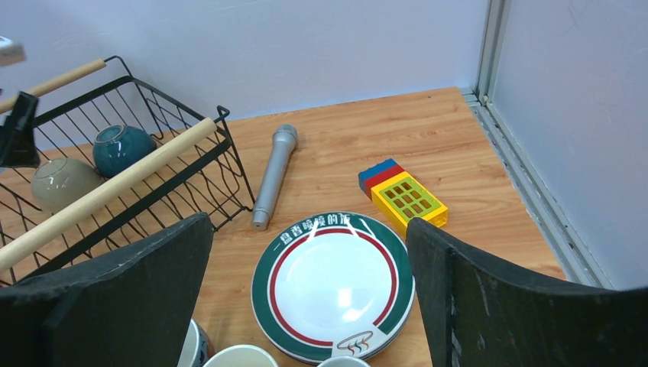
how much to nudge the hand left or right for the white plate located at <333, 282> From here, 2.2cm right.
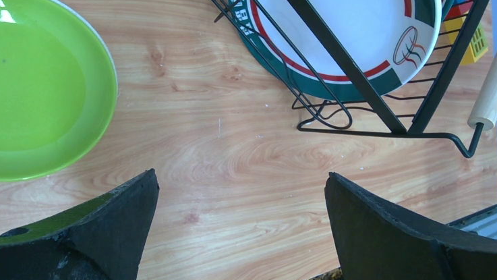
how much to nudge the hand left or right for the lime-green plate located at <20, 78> From here, 18.4cm left.
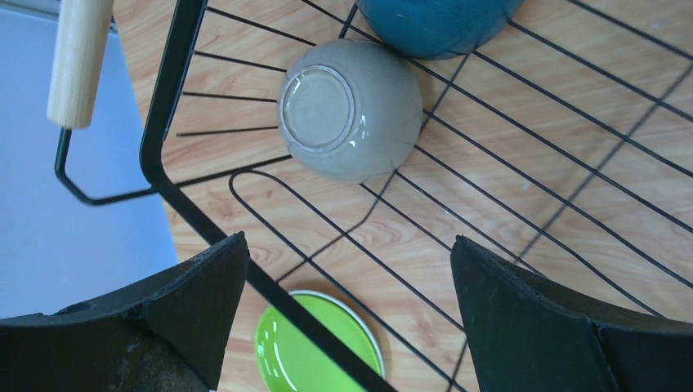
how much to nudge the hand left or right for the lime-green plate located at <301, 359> From here, 5.7cm left.
